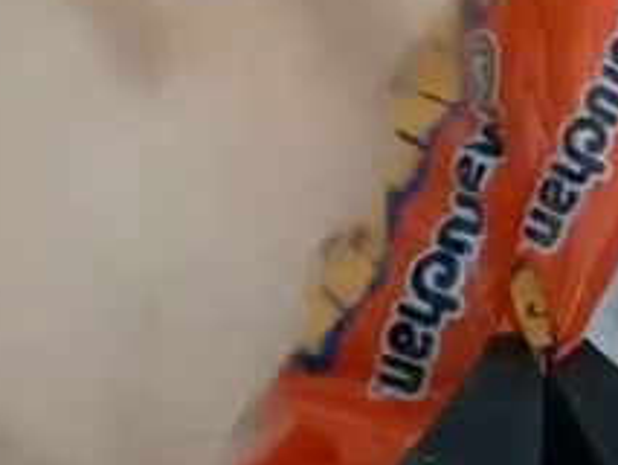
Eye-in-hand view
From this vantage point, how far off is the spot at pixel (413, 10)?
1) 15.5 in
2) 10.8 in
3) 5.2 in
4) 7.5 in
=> 2)
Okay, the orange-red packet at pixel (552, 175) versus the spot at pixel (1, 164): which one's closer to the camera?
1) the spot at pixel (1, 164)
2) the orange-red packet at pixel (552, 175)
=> 2)
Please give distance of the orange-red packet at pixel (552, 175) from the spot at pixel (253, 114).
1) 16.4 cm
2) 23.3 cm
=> 1)
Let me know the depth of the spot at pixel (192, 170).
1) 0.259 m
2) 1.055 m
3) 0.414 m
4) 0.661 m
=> 1)
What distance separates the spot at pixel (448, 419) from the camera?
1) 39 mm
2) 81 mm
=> 2)
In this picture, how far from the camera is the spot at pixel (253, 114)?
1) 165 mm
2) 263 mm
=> 2)
